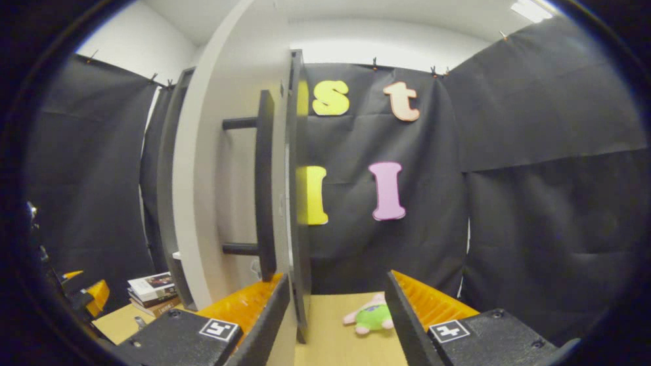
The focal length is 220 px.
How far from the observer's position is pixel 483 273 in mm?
780

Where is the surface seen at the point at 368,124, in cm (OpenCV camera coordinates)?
(22.7, -35.9, 108.5)

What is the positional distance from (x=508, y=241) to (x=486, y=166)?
1.398 ft

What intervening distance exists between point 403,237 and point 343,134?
2.283ft

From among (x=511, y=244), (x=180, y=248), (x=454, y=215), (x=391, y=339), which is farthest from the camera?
(x=454, y=215)

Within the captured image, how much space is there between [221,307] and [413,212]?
106.2 centimetres

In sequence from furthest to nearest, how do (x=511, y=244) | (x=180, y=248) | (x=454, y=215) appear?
(x=454, y=215)
(x=511, y=244)
(x=180, y=248)

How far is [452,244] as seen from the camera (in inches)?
38.33

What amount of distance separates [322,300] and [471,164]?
3.554 feet

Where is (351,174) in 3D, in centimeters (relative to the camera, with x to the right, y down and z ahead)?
(13.3, -5.2, 106.7)

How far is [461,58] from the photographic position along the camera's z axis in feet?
3.472

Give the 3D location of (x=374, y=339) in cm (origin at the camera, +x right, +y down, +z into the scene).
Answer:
(15.8, 59.5, 51.0)

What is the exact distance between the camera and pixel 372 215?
1.032m

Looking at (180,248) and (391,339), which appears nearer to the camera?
(180,248)

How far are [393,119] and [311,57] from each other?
75.2 centimetres

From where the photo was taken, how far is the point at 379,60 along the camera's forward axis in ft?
3.740

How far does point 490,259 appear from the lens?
75.4 cm

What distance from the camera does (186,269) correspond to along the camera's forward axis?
97 mm

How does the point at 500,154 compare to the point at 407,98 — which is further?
the point at 407,98

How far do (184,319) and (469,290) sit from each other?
135.5cm

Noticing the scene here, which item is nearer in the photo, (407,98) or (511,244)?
(511,244)

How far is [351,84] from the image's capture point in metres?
1.123

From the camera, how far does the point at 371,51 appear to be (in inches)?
45.47
